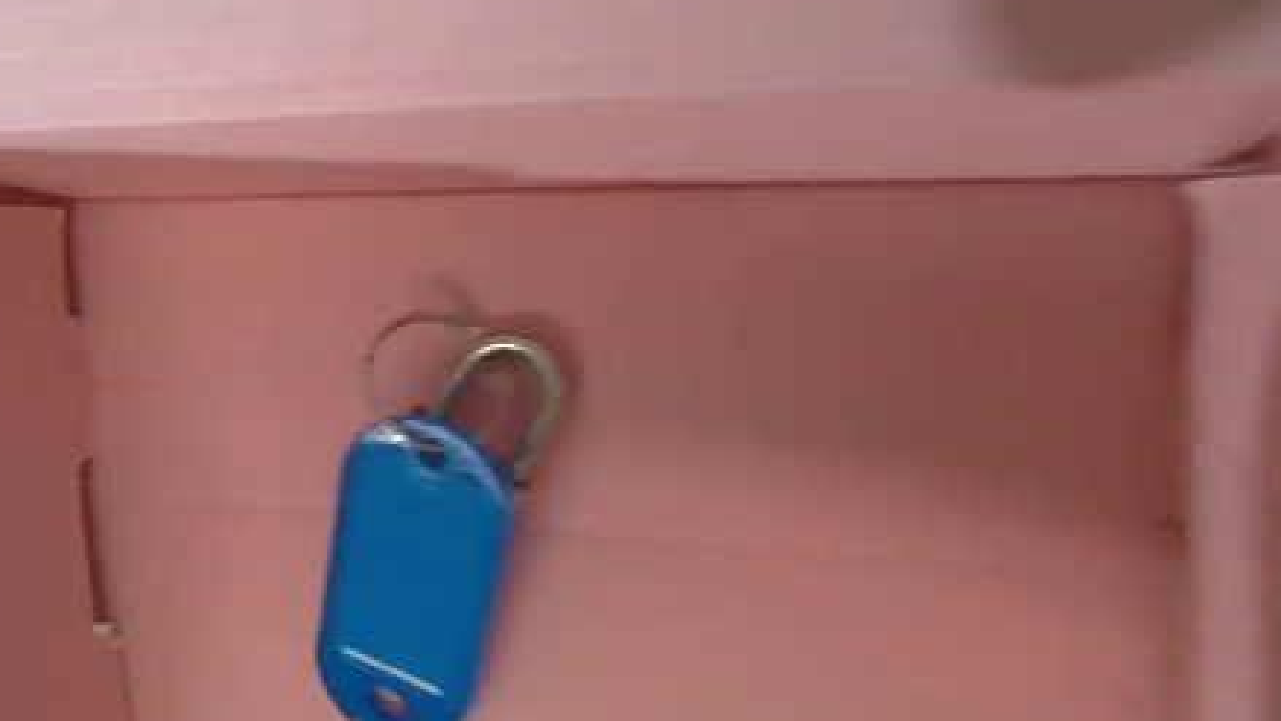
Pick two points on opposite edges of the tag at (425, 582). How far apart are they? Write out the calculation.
Physical size ≈ 2.2 cm
Endpoints: (327, 564), (496, 595)
Size in the image = √((496 - 327)² + (595 - 564)²) = 172 px
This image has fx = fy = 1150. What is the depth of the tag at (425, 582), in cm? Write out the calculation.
Distance from the camera = focal length · physical size / size in the image = 1150 · 2.2 / 172 = 14.7 cm
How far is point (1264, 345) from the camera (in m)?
0.115
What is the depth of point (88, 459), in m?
0.166
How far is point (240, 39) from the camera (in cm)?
9.6
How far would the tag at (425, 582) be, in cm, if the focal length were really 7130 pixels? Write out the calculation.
Distance from the camera = focal length · physical size / size in the image = 7130 · 2.2 / 172 = 91.2 cm
